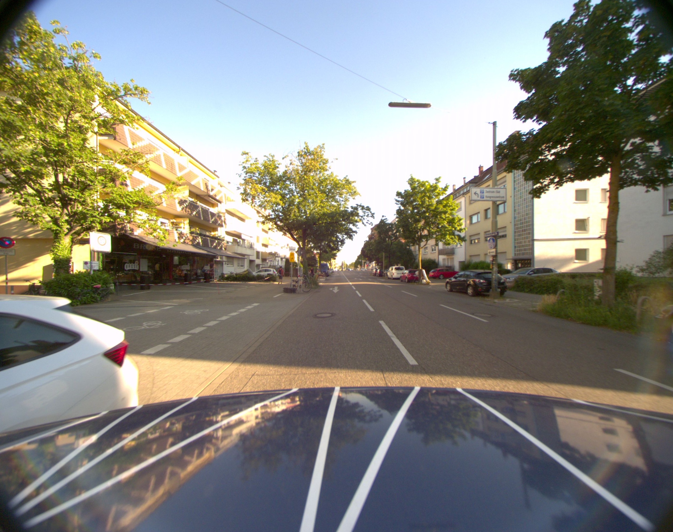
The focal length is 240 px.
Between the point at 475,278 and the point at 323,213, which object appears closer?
the point at 475,278

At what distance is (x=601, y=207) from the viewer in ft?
71.0

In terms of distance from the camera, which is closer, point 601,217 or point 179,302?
point 179,302

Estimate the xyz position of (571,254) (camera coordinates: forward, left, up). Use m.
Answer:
(21.70, -21.46, 1.30)

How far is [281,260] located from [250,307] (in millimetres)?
50060

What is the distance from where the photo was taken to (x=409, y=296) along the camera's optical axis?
1298 centimetres

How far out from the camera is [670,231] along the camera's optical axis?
43.5 ft

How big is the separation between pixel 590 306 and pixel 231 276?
27361 millimetres

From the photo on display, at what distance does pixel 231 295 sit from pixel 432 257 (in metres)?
41.0

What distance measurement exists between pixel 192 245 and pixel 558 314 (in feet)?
77.3

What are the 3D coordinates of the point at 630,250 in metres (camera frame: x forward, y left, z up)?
(15.17, -18.77, 1.18)

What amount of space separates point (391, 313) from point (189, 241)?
19.0 meters

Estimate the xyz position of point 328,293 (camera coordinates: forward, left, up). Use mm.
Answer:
(15775, 626, -1643)

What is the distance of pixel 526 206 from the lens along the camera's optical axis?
2269cm

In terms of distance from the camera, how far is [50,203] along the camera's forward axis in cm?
1067

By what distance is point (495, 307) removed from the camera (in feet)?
31.7

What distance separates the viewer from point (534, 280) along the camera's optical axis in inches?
553

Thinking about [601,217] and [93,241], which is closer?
[93,241]

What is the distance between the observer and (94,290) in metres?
10.7

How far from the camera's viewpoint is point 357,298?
1220 centimetres

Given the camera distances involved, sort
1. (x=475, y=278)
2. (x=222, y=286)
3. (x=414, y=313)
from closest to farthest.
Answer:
(x=414, y=313) → (x=475, y=278) → (x=222, y=286)

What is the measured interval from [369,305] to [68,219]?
14356 millimetres

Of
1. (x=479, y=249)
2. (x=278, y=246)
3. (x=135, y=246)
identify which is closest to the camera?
(x=135, y=246)
